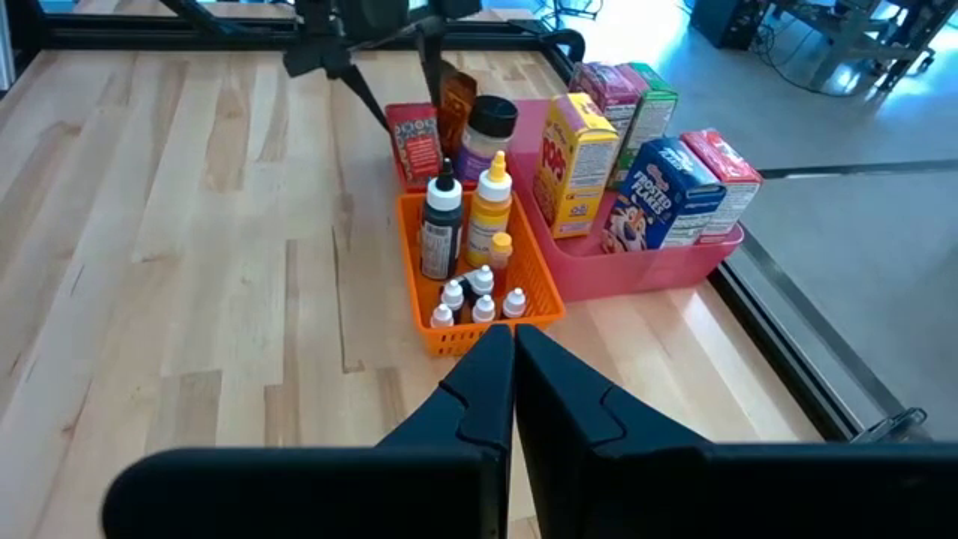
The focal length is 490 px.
If I'm looking through this camera, how far away is the orange tray at (451, 342)?
[A] 37.2 centimeters
[B] 4.8 centimeters
[C] 18.8 centimeters
[D] 9.5 centimeters
-> A
If I'm looking through this camera, how far away is the jar?
[A] 44.3 centimeters
[B] 66.2 centimeters
-> A
If I'm looking through this camera, how far away is the red carton at (729, 166)?
[A] 24.5 centimeters
[B] 40.2 centimeters
-> B
If I'm looking through this camera, how far away is the pink tray at (593, 274)?
[A] 69.8 centimeters
[B] 25.5 centimeters
[C] 42.2 centimeters
[D] 15.4 centimeters
-> C
If I'm looking through this camera, how far away is the blue carton at (669, 196)?
[A] 8.9 centimeters
[B] 14.7 centimeters
[C] 24.0 centimeters
[D] 39.4 centimeters
-> D
How wide is the blue carton at (669, 196), for grasping purposes?
[A] 8.0 centimeters
[B] 14.8 centimeters
-> A
I'm curious how wide the jar is.
[A] 8.3 centimeters
[B] 4.4 centimeters
-> B
